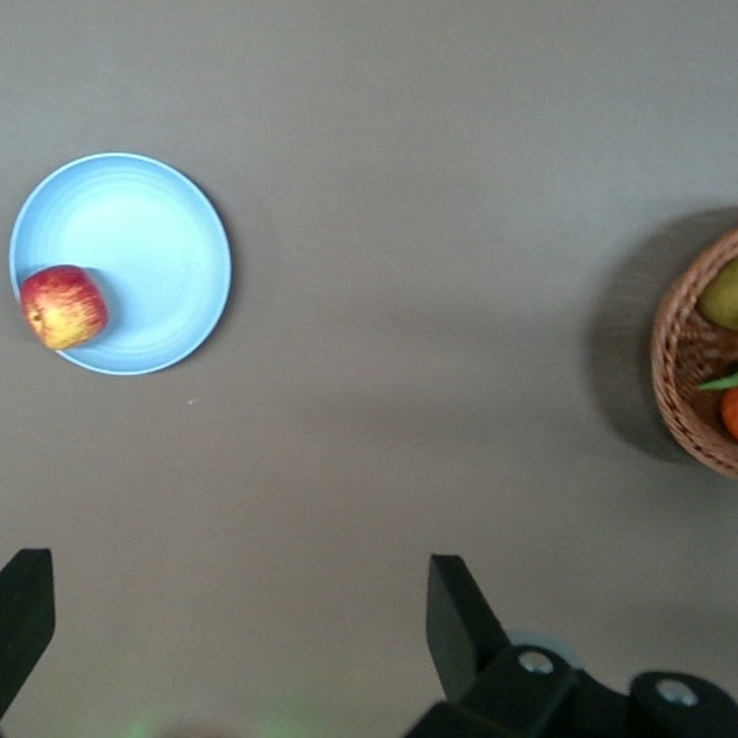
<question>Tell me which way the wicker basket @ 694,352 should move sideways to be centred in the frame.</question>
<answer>left</answer>
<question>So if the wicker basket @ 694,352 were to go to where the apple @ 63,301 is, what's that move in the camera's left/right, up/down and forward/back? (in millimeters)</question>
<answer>561 to the left, 43 up, 36 back</answer>
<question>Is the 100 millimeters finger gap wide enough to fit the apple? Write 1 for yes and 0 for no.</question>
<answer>1</answer>
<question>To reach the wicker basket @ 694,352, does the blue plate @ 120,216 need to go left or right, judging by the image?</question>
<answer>right</answer>
